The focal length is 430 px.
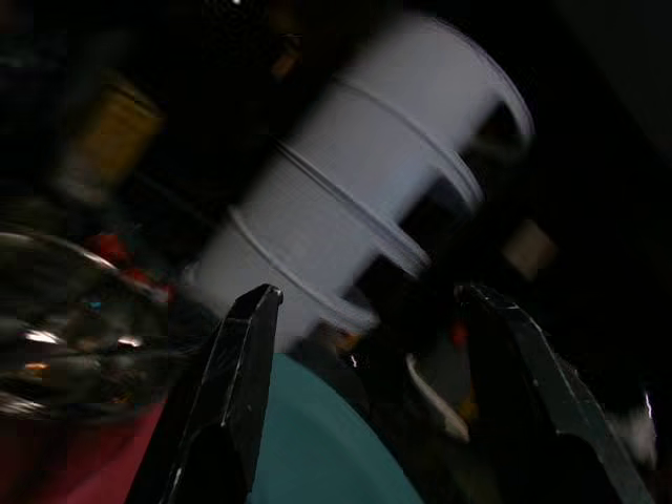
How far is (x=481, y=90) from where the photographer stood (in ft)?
1.585

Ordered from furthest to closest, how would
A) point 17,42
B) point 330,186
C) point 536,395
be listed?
point 330,186, point 17,42, point 536,395

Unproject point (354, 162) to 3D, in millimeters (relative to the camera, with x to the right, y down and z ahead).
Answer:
(17, -94, 465)

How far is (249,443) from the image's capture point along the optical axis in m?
0.075

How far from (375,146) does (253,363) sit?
0.415 m

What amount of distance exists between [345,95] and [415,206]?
5.98 inches

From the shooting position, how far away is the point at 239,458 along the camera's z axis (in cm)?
7.0

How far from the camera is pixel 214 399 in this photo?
0.069 meters

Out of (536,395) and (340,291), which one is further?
(340,291)

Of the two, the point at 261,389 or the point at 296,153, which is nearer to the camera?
the point at 261,389

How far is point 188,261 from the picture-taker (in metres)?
0.553

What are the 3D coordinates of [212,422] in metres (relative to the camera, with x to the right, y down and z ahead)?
(-0.019, 0.027, 0.065)

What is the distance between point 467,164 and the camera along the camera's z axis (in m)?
0.505

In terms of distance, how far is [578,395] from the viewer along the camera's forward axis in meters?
0.069

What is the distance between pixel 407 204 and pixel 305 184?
0.386 ft

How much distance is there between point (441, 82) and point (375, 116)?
82 millimetres

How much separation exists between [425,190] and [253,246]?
207mm

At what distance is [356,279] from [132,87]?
343 millimetres

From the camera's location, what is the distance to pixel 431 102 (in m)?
0.473

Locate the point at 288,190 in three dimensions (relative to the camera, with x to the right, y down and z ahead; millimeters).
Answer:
(-58, -65, 483)

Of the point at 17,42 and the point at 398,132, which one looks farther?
the point at 398,132

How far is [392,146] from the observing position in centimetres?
47.1

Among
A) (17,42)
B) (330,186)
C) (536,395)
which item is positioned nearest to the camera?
(536,395)
